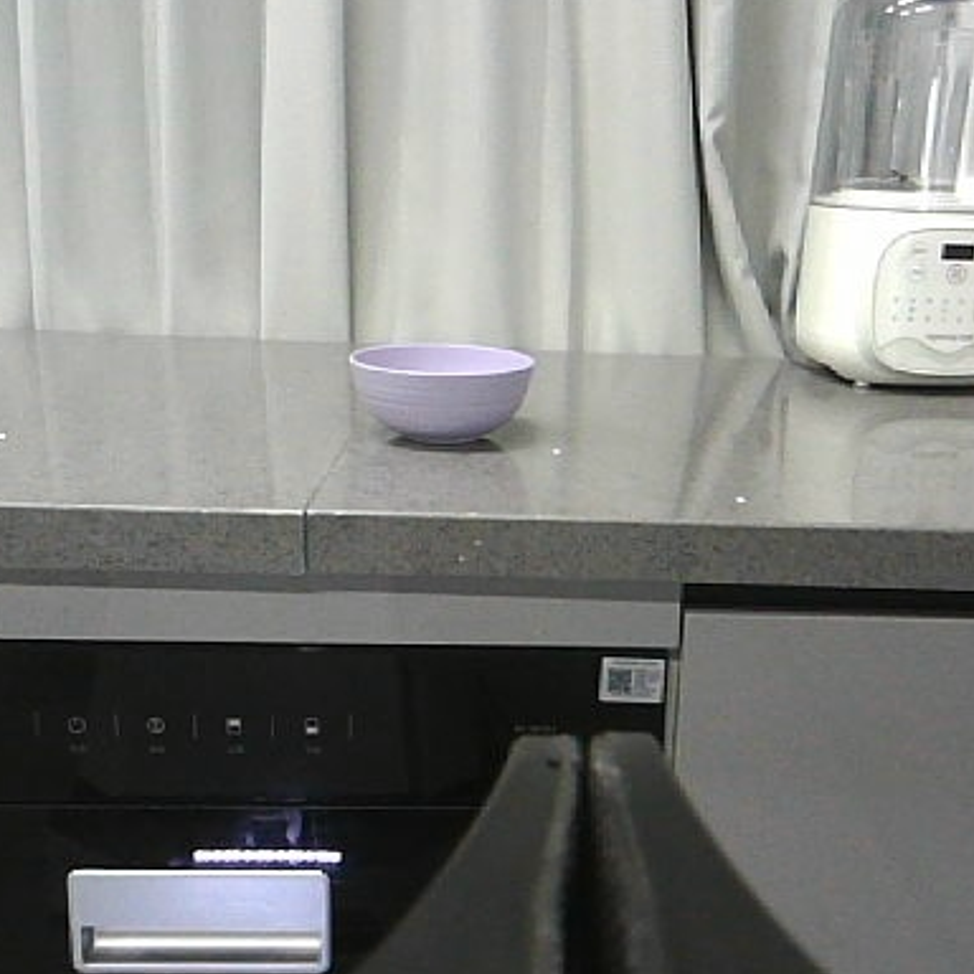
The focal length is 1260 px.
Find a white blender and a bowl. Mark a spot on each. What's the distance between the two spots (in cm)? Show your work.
White blender: at (914, 287), depth ≈ 114.0 cm
Bowl: at (429, 389), depth ≈ 85.8 cm
Gap in the image plane ≈ 41.7 cm
Depth gap = 114.0 - 85.8 = 28.2 cm
Distance = √(gap in the image plane² + depth gap²) = √(41.7² + 28.2²) = 50.3 cm
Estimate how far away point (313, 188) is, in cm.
129.2
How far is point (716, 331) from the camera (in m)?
1.372
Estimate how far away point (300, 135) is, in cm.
127.8
